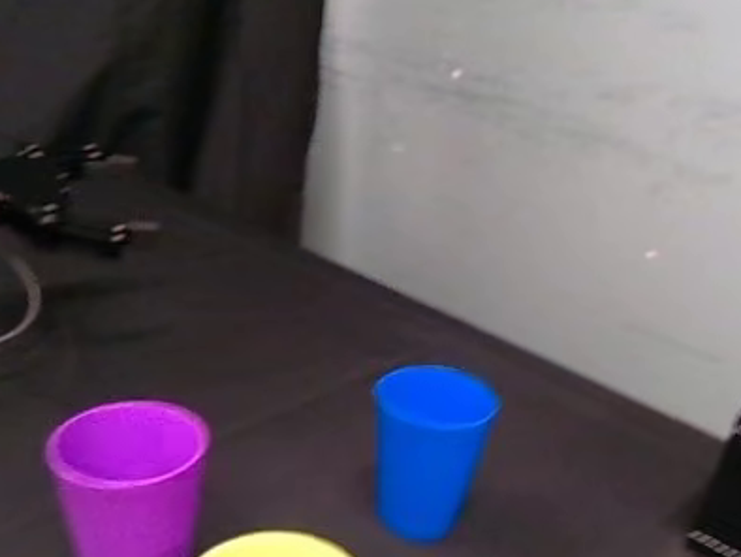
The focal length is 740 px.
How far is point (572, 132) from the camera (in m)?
0.848
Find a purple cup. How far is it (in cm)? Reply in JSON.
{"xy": [126, 460], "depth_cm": 34.8}
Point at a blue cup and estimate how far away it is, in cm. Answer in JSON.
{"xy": [435, 401], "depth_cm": 42.2}
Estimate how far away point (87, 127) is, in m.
0.901
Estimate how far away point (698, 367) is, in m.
0.814
